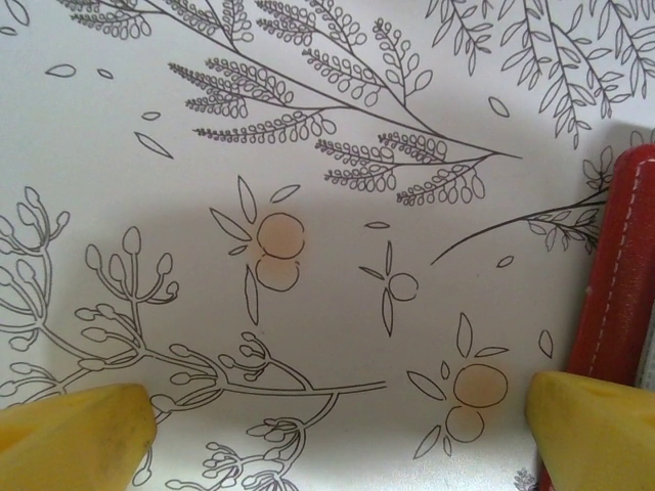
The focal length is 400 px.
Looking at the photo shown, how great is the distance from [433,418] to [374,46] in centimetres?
8.5

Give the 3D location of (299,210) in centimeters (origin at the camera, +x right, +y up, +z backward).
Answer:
(-0.7, 0.8, -8.7)

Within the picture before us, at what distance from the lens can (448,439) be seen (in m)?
0.094

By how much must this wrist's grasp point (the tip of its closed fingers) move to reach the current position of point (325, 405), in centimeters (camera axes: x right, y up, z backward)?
(-0.3, -0.3, 0.1)

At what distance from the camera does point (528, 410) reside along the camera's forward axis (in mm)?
93

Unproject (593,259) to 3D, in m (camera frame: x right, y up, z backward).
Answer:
(0.060, -0.003, -0.090)

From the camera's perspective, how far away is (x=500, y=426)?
94 millimetres

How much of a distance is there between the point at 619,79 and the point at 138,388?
4.98 inches

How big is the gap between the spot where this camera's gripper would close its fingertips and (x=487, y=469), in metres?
0.041

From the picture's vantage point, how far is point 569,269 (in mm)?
90

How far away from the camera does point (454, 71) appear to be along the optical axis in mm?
85

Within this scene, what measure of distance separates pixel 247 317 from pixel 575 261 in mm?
76

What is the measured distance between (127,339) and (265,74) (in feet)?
0.218

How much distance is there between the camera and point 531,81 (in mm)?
85

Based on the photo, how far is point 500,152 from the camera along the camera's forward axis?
0.087 metres

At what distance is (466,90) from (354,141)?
0.086ft

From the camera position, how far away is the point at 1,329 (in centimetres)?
8.9

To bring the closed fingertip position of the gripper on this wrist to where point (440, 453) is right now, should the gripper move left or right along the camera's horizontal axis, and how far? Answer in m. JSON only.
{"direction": "right", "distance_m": 0.024}

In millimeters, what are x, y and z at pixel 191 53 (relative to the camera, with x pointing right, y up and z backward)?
(-29, 41, -83)

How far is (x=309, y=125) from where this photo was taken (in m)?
0.085

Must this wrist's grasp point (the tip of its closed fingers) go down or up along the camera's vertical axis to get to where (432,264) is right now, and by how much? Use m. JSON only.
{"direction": "up", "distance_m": 0.030}
